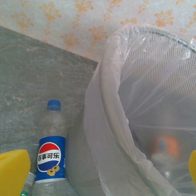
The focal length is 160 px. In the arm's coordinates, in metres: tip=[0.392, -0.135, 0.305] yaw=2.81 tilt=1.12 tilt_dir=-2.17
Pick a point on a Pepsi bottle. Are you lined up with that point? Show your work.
Pepsi bottle: pixel (51, 151)
Spot straight below the gripper: (43, 190)
Offset right in the image ≈ -0.003 m
Offset up in the image ≈ 0.063 m
Image right, in the arm's axes = (cos(yaw), sin(yaw)) = (cos(2.81), sin(2.81)) = (-0.946, 0.326)
Image up, in the arm's axes = (-sin(yaw), cos(yaw)) = (-0.326, -0.946)
Move = offset right × image right + offset up × image up = -0.003 × (-0.946, 0.326) + 0.063 × (-0.326, -0.946) = (-0.018, -0.061) m
New position = tip + move = (0.392, -0.135) + (-0.018, -0.061) = (0.374, -0.196) m
Distance to move = √((-0.018)² + (-0.061)²) = 0.064 m
Lined up (within 0.02 m)? 0.064 ≥ 0.02, so no
